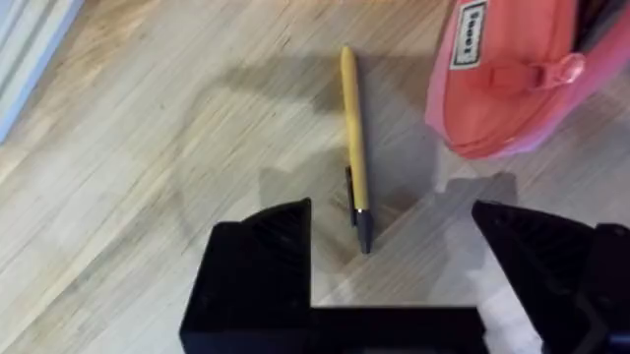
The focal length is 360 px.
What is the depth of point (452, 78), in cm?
21.6
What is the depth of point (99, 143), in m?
0.271
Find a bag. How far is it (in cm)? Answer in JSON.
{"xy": [512, 80], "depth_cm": 16.9}
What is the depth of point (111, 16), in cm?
25.6
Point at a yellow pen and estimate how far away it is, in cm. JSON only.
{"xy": [351, 147], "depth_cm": 25.0}
